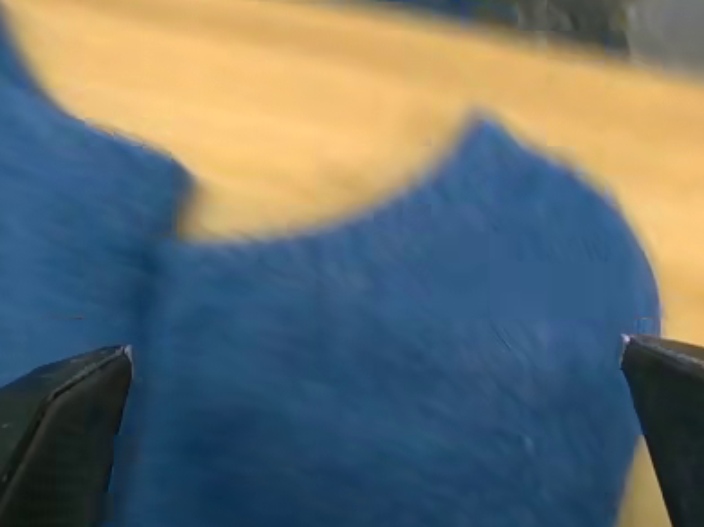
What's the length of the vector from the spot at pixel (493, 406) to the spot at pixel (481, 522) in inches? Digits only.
0.8
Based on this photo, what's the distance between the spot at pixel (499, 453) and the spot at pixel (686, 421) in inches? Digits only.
1.6
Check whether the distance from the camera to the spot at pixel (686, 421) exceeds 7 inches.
nope
